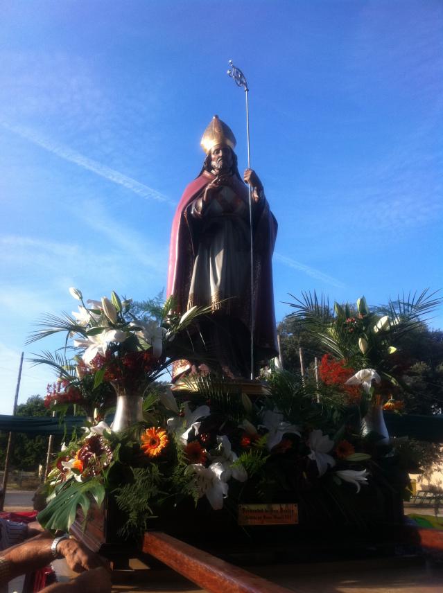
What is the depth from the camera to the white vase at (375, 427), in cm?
430.9
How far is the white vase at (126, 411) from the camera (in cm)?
345.5
